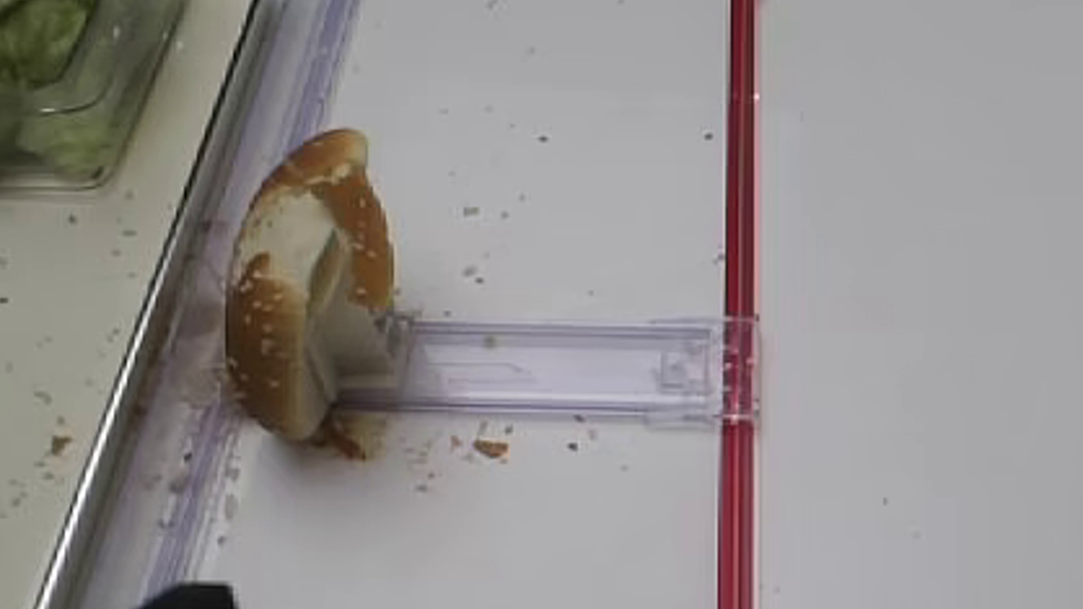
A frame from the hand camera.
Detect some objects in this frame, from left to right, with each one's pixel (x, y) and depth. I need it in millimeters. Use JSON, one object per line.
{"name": "round bread slice", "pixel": [312, 273], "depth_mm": 338}
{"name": "clear plastic holder", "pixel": [656, 371], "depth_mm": 412}

